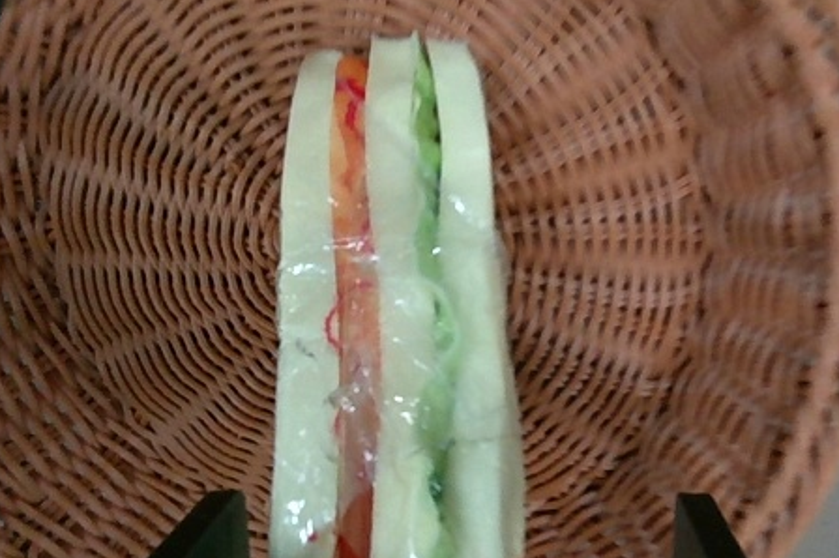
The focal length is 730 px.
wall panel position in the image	Not in this picture.
left-right and up-down from the gripper axis to the sandwich at x=399, y=377 (cm)	1.2 left, 3.4 up
